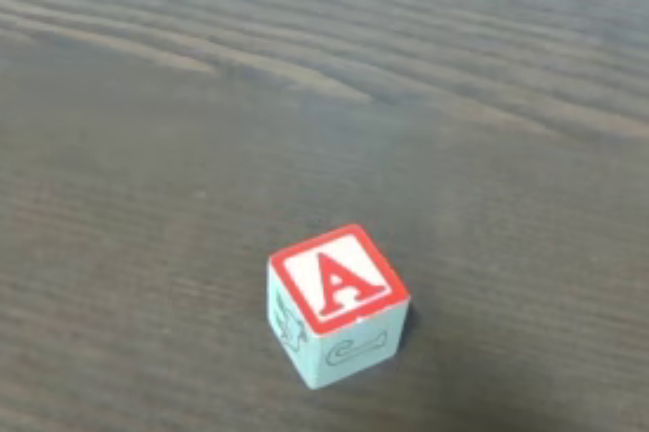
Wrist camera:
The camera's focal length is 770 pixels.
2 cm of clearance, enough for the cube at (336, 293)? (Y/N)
N
